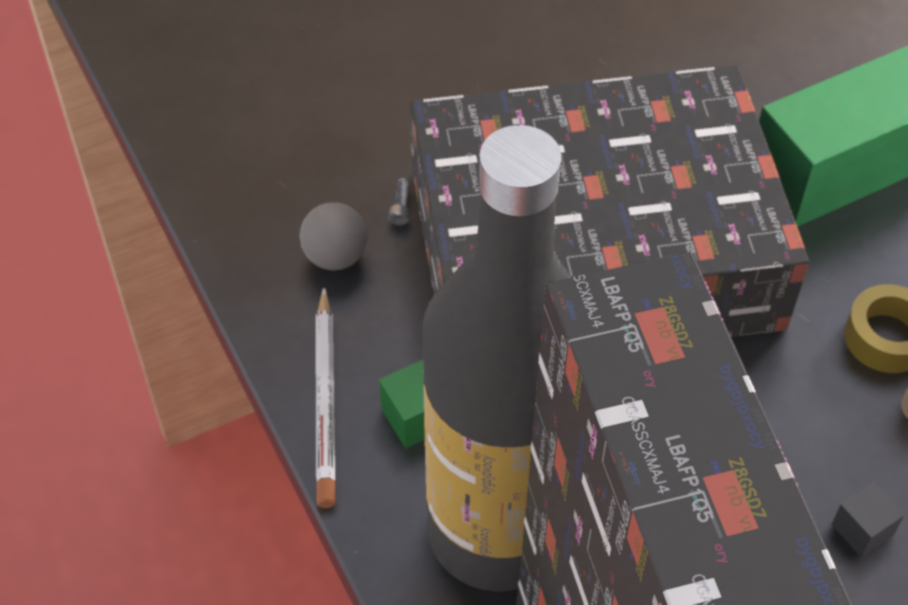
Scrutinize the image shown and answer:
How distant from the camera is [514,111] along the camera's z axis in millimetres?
884

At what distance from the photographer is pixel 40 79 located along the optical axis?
1886 mm

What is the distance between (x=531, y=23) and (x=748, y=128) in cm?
20.7

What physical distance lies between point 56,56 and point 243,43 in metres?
0.184

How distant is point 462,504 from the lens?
2.339 ft

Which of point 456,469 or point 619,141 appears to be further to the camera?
point 619,141

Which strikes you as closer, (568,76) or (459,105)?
(459,105)

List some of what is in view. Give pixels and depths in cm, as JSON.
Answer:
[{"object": "ball", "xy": [333, 235], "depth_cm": 87.0}, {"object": "pencil", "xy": [324, 405], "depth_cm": 83.5}]

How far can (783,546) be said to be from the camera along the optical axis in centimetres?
48.1

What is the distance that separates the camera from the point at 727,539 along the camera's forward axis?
48.3 cm

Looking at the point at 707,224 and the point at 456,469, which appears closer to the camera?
the point at 456,469

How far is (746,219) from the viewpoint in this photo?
0.837 m

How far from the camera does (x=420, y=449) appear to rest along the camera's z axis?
82.9cm

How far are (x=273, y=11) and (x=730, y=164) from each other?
348mm

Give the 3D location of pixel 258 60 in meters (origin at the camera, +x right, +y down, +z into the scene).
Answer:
(-0.130, -0.162, 1.000)

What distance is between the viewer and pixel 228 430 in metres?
1.593

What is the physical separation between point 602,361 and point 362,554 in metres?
0.310

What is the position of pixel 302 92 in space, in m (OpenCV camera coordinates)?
(-0.099, -0.138, 0.984)
